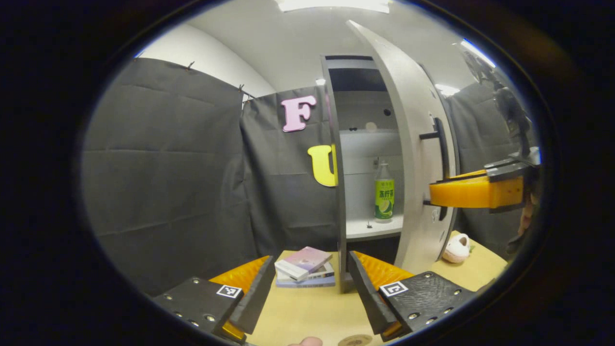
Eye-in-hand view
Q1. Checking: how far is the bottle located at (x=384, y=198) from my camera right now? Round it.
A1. Relative to the camera, the bottle located at (x=384, y=198) sits at a depth of 44 cm.

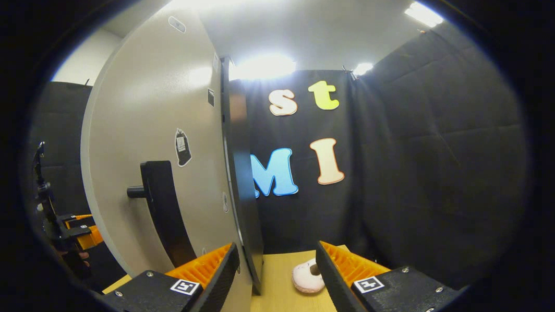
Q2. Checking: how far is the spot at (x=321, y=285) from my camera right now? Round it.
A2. Relative to the camera, the spot at (x=321, y=285) sits at a depth of 41 cm.

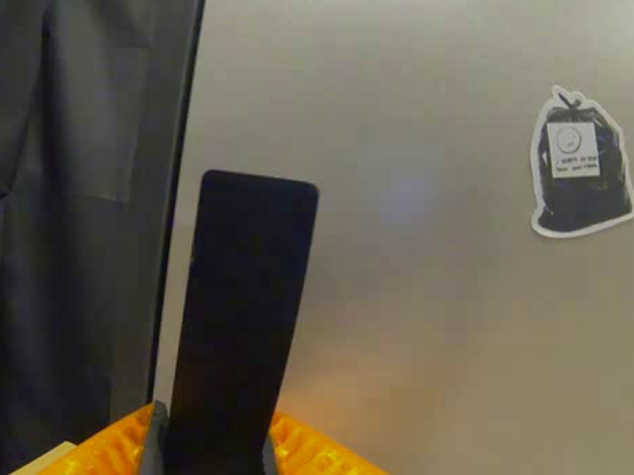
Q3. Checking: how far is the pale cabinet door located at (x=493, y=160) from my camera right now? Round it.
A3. Relative to the camera, the pale cabinet door located at (x=493, y=160) sits at a depth of 13 cm.

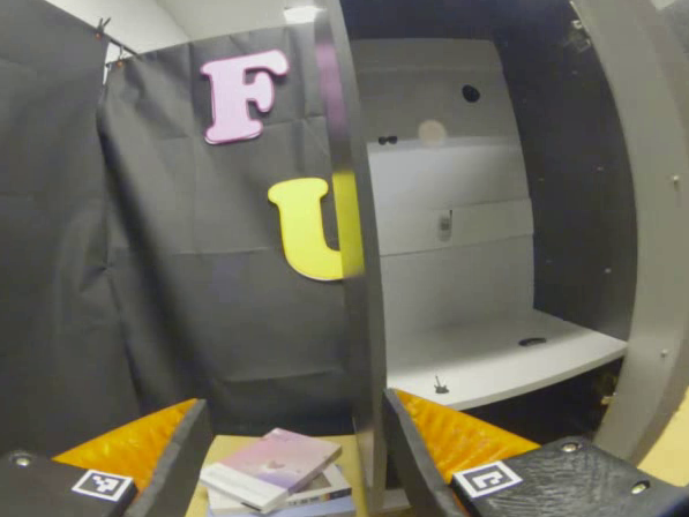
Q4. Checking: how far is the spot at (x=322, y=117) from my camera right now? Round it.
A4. Relative to the camera, the spot at (x=322, y=117) sits at a depth of 102 cm.

